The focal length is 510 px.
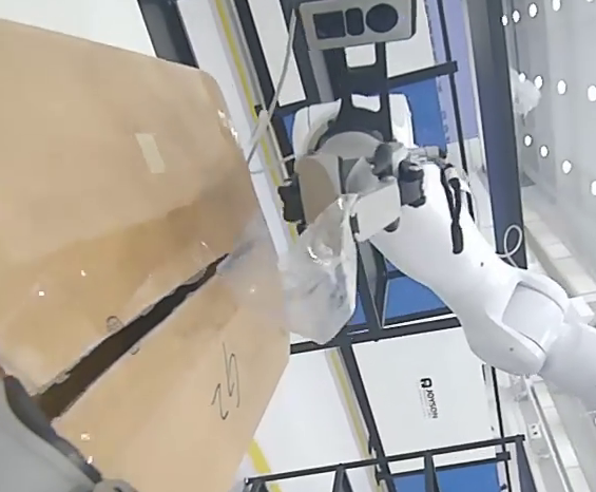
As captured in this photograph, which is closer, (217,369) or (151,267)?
(151,267)

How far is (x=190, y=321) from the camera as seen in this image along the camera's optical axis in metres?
0.286

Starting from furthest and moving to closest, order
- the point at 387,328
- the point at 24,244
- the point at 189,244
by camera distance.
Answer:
the point at 387,328
the point at 189,244
the point at 24,244

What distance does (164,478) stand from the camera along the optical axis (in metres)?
0.228

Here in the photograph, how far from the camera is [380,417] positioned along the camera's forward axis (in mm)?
3559

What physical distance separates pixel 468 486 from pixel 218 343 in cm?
369.0

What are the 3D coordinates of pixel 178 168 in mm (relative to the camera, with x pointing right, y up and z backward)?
(-66, 42, -317)

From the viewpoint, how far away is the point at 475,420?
3.445 metres

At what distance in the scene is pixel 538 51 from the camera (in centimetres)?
686.3

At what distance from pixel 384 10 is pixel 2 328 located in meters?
0.245

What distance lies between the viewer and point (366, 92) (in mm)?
373

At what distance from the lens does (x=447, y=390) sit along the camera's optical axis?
339.5 centimetres

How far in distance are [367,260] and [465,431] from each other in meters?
2.873

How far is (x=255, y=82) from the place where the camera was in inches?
129.42

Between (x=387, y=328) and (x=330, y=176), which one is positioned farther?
(x=387, y=328)

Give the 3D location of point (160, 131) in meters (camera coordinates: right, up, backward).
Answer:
(-0.073, 0.060, -0.310)

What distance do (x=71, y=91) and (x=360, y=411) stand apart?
11.657 feet

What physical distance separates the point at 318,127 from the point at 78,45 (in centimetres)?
17.4

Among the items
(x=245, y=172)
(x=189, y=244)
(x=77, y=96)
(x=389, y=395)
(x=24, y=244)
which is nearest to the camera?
(x=24, y=244)

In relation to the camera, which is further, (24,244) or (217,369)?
(217,369)

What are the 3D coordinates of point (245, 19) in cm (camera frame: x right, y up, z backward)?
(-26.0, 116.9, -303.1)

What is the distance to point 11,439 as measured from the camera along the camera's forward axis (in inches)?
3.14

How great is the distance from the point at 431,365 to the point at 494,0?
2783mm
